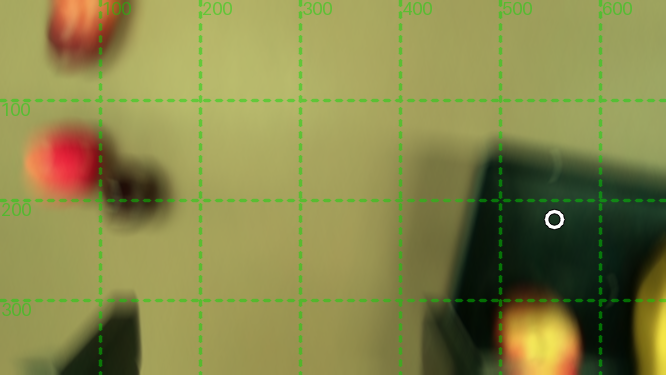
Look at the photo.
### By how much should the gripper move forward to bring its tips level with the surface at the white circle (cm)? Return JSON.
{"result_cm": 30.2}

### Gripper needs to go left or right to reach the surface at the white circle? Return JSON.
{"result": "right"}

